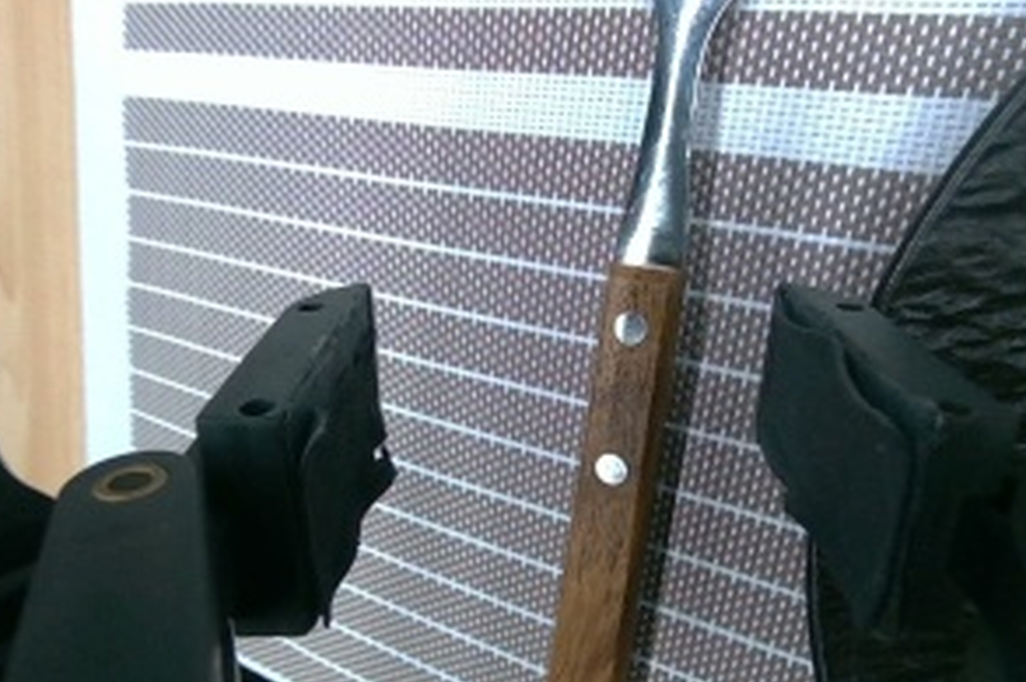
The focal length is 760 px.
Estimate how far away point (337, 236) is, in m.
0.176
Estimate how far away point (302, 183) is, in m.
0.178
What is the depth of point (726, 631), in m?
0.147
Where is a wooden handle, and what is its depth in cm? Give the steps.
Position in the image: (632, 358)
Edge pixels: (577, 496), (650, 506)
Apparent size = √((650 - 577)² + (506 - 496)²) = 74 px
Physical size ≈ 1.4 cm
Distance = focal length · physical size / apparent size = 760 · 1.4 / 74 = 14.4 cm
